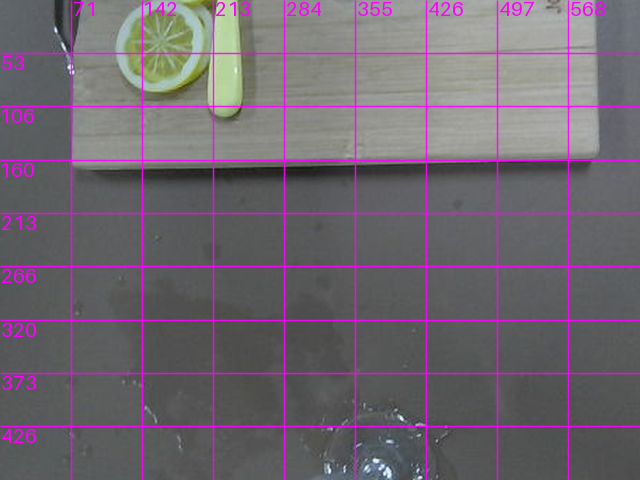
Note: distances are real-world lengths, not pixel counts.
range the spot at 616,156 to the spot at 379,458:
9 inches
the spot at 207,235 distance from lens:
17 inches
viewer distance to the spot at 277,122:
16 inches
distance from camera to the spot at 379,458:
16 inches
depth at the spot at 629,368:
15 inches
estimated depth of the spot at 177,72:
16 inches
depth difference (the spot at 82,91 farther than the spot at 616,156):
2 inches
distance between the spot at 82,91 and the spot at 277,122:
5 inches
